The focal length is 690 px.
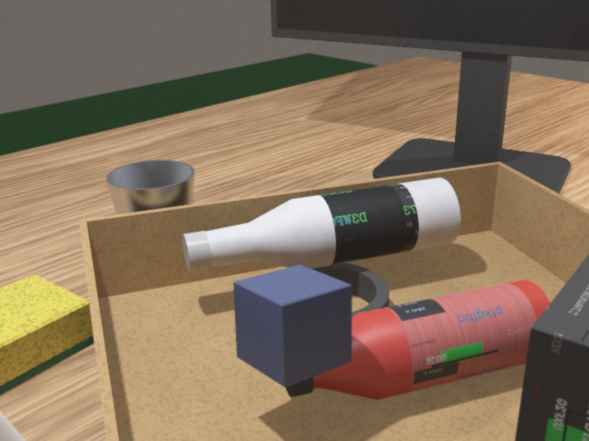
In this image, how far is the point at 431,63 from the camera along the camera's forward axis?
4.882 ft

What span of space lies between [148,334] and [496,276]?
307 mm

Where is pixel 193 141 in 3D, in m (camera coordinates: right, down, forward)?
(-0.146, -0.115, 1.007)

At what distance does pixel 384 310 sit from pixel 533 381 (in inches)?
8.34

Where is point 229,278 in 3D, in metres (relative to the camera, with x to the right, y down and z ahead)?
(-0.058, 0.052, 0.623)

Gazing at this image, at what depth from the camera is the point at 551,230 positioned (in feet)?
2.004

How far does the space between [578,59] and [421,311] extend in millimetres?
448

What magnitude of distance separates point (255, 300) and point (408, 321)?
0.353 ft

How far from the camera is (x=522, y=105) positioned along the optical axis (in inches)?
45.72

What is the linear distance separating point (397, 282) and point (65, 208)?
1.298ft

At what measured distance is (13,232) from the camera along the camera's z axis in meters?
0.730

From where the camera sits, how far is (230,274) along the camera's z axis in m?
0.628

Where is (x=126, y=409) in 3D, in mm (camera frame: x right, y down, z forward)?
(-111, 126, 462)

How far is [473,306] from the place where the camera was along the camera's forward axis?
46.3 centimetres

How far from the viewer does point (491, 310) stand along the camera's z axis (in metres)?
0.462

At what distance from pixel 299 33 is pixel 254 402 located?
1.885 feet

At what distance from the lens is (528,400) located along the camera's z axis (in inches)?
10.04

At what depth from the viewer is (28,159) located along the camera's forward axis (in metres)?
0.943
